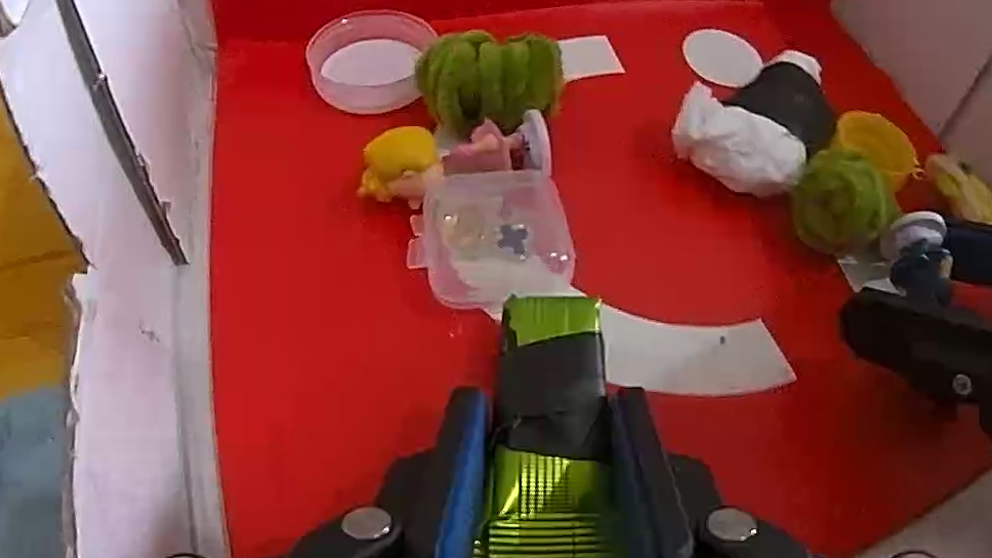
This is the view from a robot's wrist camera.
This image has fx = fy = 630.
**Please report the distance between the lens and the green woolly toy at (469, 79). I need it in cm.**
around 16.4 cm

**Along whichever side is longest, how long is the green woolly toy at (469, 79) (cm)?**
around 3.9 cm

